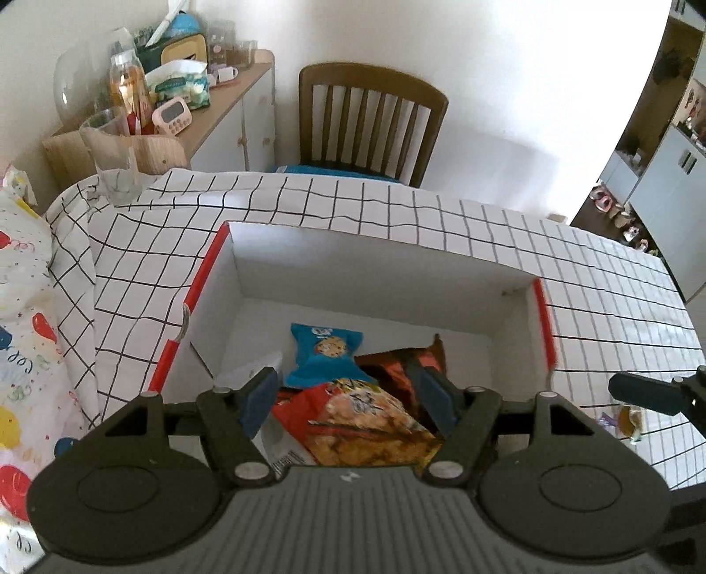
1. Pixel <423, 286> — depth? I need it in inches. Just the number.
11.4
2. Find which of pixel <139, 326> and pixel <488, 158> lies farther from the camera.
pixel <488, 158>
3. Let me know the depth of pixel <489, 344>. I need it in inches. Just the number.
12.9
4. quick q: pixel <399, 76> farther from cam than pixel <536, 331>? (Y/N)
Y.
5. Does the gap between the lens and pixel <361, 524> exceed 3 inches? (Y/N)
N.
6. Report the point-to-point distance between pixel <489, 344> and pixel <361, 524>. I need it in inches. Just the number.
12.5
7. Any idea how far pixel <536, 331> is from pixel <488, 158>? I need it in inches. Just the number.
39.6
